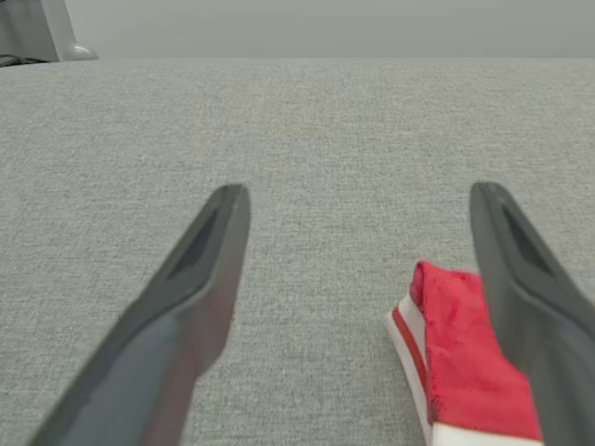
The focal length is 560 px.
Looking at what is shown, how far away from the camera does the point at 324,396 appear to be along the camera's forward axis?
212 mm

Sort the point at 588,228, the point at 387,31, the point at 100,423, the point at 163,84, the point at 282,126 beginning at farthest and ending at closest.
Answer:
the point at 387,31, the point at 163,84, the point at 282,126, the point at 588,228, the point at 100,423

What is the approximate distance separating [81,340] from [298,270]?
92 millimetres

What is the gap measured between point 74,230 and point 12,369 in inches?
3.00

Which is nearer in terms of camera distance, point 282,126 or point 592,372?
point 592,372

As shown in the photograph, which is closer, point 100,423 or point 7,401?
point 100,423

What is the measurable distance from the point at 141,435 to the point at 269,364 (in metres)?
0.156

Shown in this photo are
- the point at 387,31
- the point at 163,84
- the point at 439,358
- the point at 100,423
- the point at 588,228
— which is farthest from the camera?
the point at 387,31

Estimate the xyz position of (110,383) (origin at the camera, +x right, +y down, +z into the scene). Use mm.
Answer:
(-22, 19, 70)

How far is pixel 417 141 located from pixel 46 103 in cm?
24.9

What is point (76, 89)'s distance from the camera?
399mm

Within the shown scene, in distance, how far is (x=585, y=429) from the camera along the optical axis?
6.4cm

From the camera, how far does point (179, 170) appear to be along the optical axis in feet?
1.023

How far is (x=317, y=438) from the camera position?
0.202 metres

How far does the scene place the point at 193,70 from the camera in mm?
417

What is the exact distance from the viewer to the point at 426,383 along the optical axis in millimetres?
191

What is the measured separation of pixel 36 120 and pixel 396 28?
0.433m

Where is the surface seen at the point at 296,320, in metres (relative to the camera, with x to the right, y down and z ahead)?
(0.000, 0.040, 0.235)

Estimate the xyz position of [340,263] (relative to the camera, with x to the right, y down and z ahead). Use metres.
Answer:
(0.020, 0.018, 0.255)

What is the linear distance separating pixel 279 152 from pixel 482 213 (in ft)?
0.751

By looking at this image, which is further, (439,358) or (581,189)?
(581,189)

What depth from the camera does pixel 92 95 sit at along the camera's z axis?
1.280 feet

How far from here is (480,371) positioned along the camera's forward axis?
182mm
